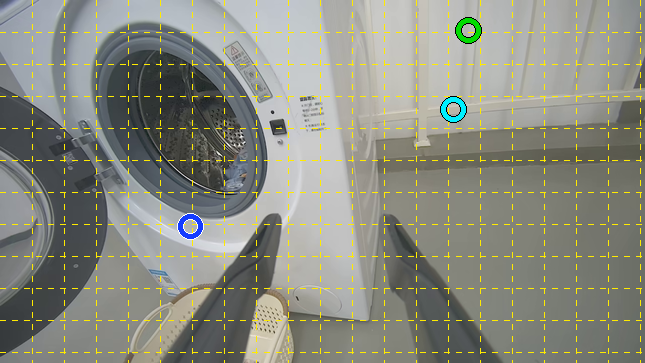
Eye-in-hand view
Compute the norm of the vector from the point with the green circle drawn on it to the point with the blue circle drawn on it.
About 1.099 meters.
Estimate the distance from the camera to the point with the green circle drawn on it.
About 0.881 meters.
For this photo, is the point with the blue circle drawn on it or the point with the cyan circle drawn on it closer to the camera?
The point with the blue circle drawn on it.
